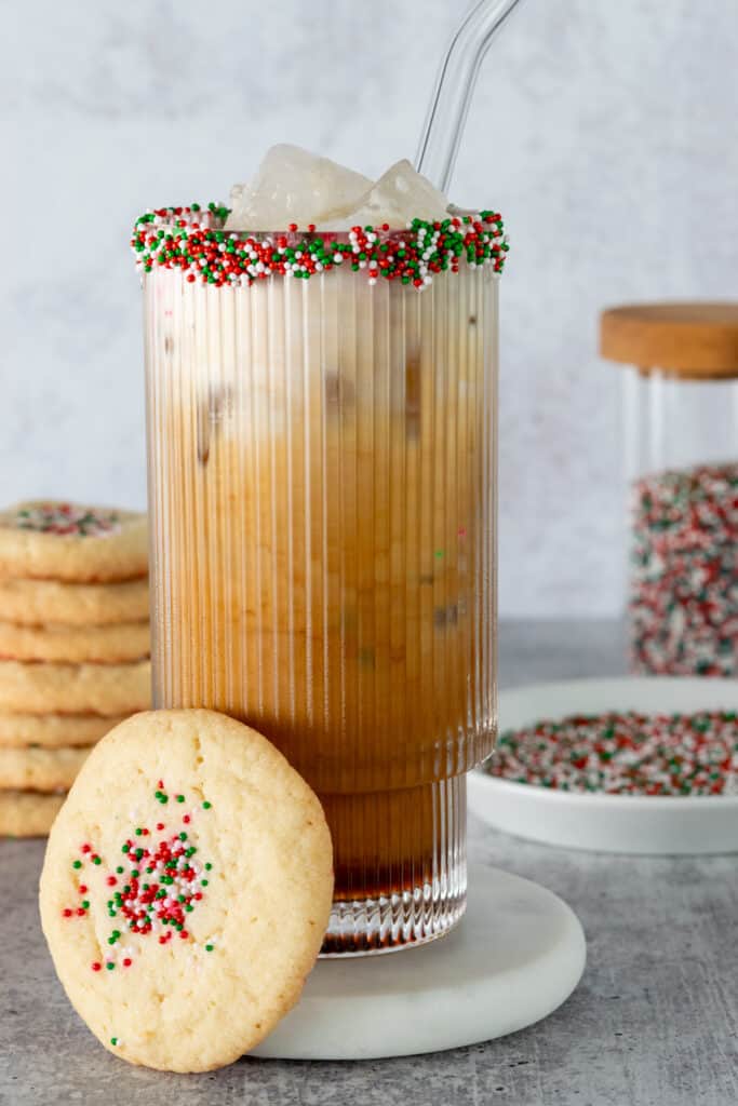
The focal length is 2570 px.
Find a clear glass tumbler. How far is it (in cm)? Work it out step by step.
Pixel: (337, 555)
Edge pixels: (293, 234), (399, 942)
Apparent size = sqrt((399 - 293)**2 + (942 - 234)**2) = 716 px
Real size ~ 14.0 cm
Depth = focal length * real size / apparent size = 2570 * 14.0 / 716 = 50.3 cm
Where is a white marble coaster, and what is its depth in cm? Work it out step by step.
Pixel: (445, 980)
Edge pixels: (256, 1053), (581, 927)
Apparent size = sqrt((581 - 256)**2 + (1053 - 927)**2) = 349 px
Real size ~ 6.9 cm
Depth = focal length * real size / apparent size = 2570 * 6.9 / 349 = 50.8 cm
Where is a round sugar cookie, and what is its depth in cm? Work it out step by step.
Pixel: (186, 889)
Edge pixels: (173, 1068), (196, 710)
Apparent size = sqrt((196 - 173)**2 + (1068 - 710)**2) = 359 px
Real size ~ 6.8 cm
Depth = focal length * real size / apparent size = 2570 * 6.8 / 359 = 48.7 cm
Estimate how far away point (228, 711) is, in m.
0.508
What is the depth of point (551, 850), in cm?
62.0
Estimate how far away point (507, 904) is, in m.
0.549
